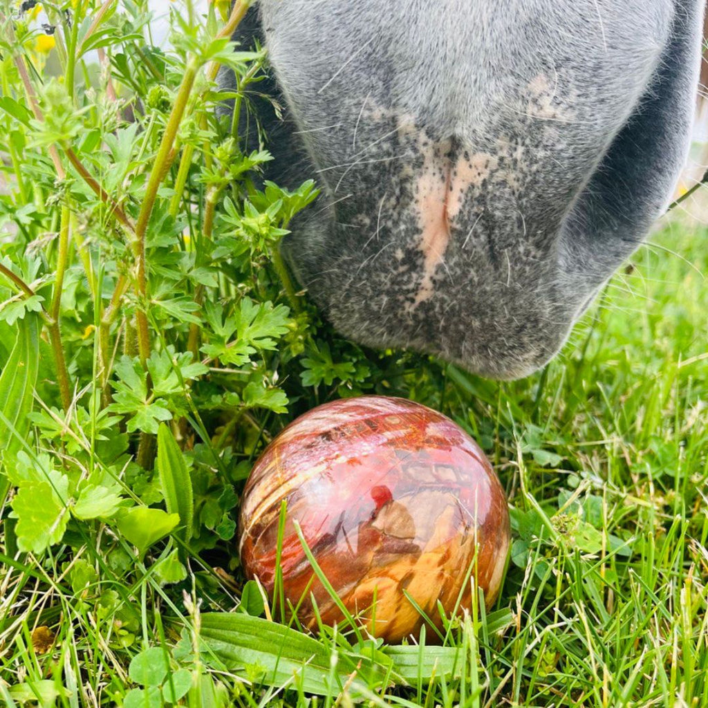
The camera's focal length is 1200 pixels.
Planning a pinch grasp on the green grass blade seen at (175, 480): how wide is it in mm? Answer: Looks like 13 mm.
How much distance separates the camera from the plant stem seen at (152, 197) in mm? Answer: Roughly 482 mm from the viewpoint.
The sphere with wood grain pattern seen at (375, 514) — how wide is it in reality in mm? Answer: Just about 110 mm.
Width of the plant stem seen at (152, 197) please. In mm, please. Answer: Somewhere near 4 mm.
